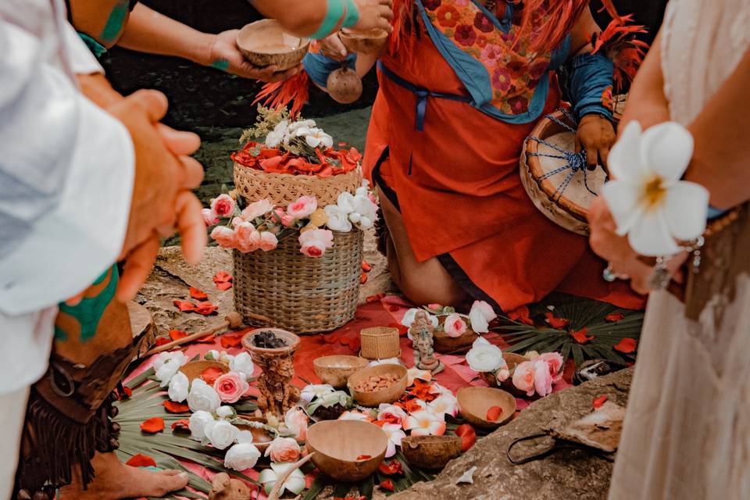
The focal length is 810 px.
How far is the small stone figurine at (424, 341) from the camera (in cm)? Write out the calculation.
Edges: (417, 309), (434, 374)
Actual size ≈ 23.3 cm
Size in pixels = √((434 − 417)² + (374 − 309)²) = 67 px
Depth = focal length × actual size / size in pixels = 810 × 23.3 / 67 = 281.7 cm
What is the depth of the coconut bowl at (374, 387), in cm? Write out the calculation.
Edges: (347, 385), (408, 385)
Actual size ≈ 19.1 cm
Size in pixels = 408 − 347 = 61 px
Depth = focal length × actual size / size in pixels = 810 × 19.1 / 61 = 253.6 cm
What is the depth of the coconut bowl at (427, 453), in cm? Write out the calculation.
Edges: (401, 450), (462, 450)
Actual size ≈ 16.8 cm
Size in pixels = 462 − 401 = 61 px
Depth = focal length × actual size / size in pixels = 810 × 16.8 / 61 = 223.1 cm
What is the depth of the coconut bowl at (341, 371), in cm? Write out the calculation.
Edges: (313, 363), (368, 363)
Actual size ≈ 18.2 cm
Size in pixels = 368 − 313 = 55 px
Depth = focal length × actual size / size in pixels = 810 × 18.2 / 55 = 268.0 cm
